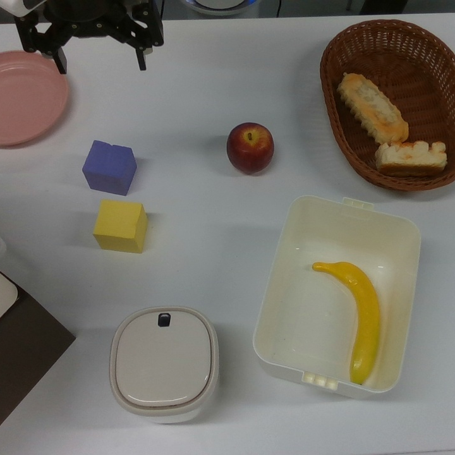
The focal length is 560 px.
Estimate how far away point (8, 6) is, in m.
0.469
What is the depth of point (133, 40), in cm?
62.5
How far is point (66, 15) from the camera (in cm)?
54.7
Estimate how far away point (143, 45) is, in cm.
63.3
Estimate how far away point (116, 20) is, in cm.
59.4
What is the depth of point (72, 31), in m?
0.592
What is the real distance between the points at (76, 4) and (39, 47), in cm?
12.0
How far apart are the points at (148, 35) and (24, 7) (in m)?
0.160
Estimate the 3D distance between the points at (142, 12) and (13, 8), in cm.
14.5
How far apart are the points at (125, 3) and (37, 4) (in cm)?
8.9
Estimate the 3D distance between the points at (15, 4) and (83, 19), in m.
0.089
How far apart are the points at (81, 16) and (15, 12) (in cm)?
8.1
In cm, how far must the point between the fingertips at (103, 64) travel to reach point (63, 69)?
4.6
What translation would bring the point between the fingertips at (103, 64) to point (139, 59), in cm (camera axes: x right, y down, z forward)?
4.8, -0.1, -1.9
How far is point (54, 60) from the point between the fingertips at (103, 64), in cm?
5.6
